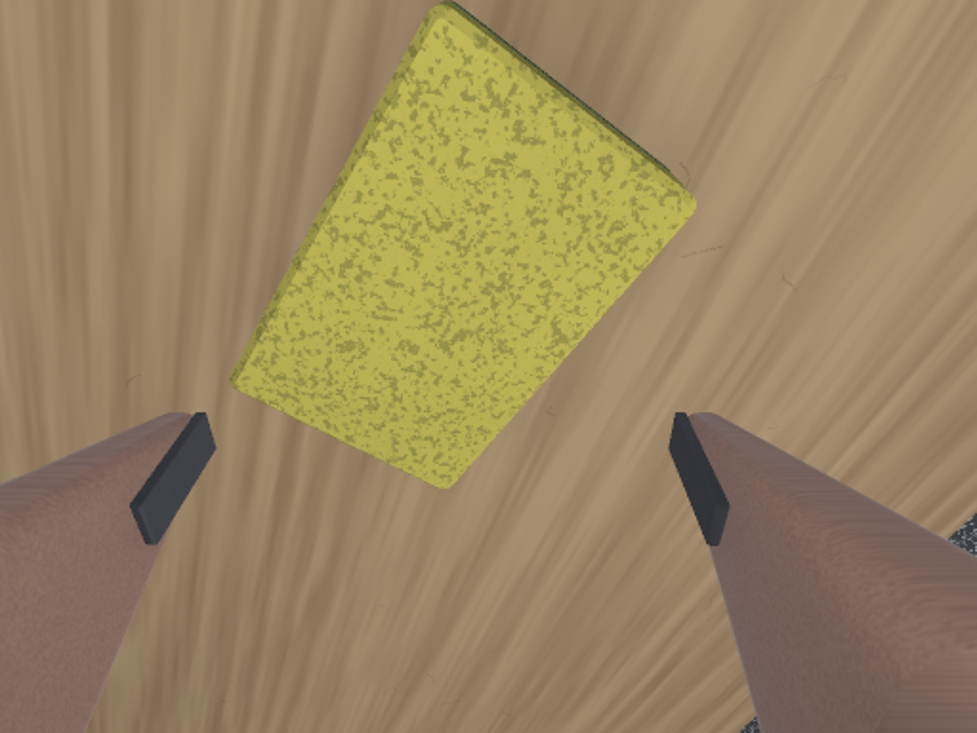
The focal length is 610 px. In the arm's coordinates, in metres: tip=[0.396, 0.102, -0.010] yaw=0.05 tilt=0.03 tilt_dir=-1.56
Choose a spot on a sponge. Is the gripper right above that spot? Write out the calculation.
Sponge: pixel (457, 254)
Spot straight below the gripper: (456, 291)
Offset right in the image ≈ 0.000 m
Offset up in the image ≈ 0.008 m
Image right, in the arm's axes = (cos(yaw), sin(yaw)) = (cos(0.05), sin(0.05)) = (0.999, 0.050)
Image up, in the arm's axes = (-sin(yaw), cos(yaw)) = (-0.050, 0.999)
Move = offset right × image right + offset up × image up = 0.000 × (0.999, 0.050) + 0.008 × (-0.050, 0.999) = (0.000, 0.008) m
New position = tip + move = (0.396, 0.102) + (0.000, 0.008) = (0.396, 0.110) m
Length of the move = √(0.000² + 0.008²) = 0.008 m
Lined up (within 0.02 m)? 0.008 < 0.02, so yes
